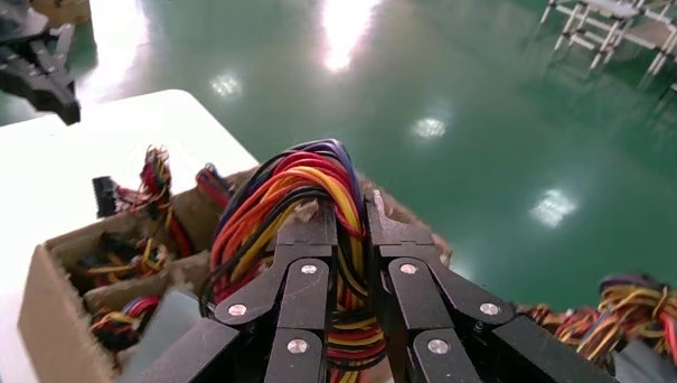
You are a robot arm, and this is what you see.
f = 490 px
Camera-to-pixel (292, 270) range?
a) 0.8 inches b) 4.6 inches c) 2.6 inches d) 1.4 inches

b)

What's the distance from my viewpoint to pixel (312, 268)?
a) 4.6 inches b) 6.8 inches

a)

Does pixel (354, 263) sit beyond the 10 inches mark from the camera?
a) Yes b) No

b)

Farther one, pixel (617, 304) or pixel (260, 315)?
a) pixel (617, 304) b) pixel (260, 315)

a)

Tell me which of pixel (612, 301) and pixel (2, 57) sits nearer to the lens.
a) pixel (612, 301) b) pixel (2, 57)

b)

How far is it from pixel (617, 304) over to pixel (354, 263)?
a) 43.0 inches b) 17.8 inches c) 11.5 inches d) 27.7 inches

b)

